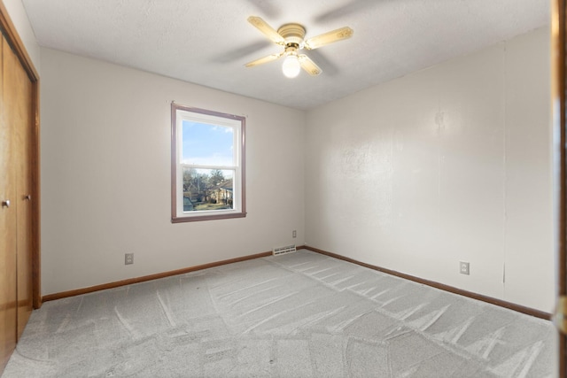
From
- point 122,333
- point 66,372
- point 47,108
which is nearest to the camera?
point 66,372

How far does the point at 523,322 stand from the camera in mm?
2082

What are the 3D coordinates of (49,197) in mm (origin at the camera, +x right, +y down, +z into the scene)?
(-2262, 86, 2504)

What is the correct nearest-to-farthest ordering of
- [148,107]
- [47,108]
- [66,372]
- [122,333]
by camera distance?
[66,372], [122,333], [47,108], [148,107]

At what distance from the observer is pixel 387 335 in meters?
1.92

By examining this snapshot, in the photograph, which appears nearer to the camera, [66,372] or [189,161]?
[66,372]

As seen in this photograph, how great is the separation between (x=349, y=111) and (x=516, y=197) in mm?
2222

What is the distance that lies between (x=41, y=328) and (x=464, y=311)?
11.4ft

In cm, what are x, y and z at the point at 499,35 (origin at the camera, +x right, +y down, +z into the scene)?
(189, -135, 228)

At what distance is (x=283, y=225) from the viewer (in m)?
4.30

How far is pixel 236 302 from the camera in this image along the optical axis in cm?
247

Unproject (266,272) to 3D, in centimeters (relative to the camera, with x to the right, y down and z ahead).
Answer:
(-22, 107, 332)

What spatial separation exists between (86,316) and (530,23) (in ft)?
14.4

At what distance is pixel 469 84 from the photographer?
2.58 m

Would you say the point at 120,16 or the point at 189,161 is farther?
the point at 189,161

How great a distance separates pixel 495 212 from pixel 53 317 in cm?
399

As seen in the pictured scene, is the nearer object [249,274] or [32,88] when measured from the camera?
[32,88]

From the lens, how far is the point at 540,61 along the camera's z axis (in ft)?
7.11

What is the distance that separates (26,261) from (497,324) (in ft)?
12.6

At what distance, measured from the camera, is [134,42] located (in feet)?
7.89

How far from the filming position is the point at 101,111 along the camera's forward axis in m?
2.77

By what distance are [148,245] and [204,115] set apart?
1.78 m

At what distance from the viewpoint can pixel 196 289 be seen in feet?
9.11
